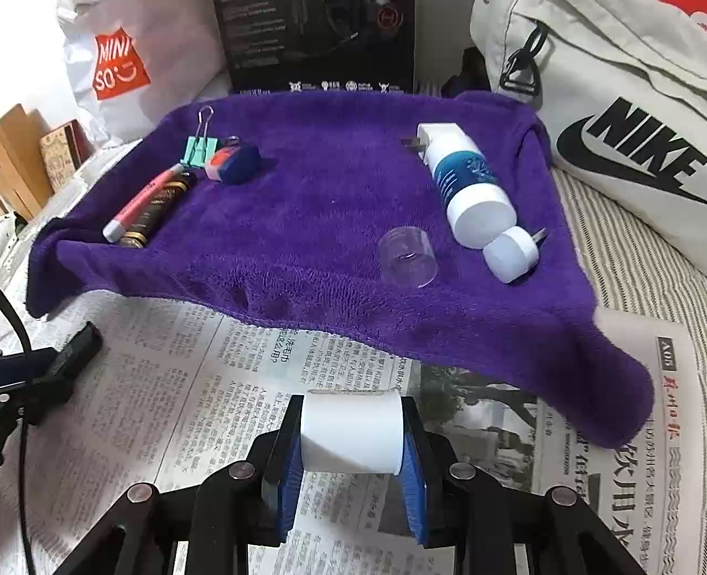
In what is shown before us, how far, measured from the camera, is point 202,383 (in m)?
0.14

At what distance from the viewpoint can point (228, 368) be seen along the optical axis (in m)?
0.15

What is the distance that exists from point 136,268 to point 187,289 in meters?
0.04

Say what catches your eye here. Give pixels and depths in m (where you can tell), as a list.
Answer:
- purple towel (323,231): 0.194 m
- clear cap (409,256)
- white roll (351,433): 0.093 m
- black headset box (318,15)
- Nike bag (633,126)
- white plug (511,250): 0.151 m

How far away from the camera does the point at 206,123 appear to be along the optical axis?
245 mm

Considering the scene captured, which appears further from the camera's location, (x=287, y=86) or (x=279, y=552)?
(x=287, y=86)

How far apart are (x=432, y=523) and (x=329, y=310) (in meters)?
0.09

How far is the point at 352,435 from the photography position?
0.306 ft

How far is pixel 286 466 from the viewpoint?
7.4 centimetres

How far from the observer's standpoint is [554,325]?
0.361ft

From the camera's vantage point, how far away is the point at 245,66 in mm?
314

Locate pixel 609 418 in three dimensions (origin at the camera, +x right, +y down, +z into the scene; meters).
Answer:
(0.107, 0.051, 0.104)

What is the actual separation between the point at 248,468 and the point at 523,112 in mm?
280

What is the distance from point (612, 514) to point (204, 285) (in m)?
0.21

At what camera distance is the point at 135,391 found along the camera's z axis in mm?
143

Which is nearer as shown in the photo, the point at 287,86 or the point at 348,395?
the point at 348,395

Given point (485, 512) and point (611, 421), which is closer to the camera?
point (485, 512)

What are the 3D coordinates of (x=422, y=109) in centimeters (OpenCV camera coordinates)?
(5.6, -14.7, 24.7)
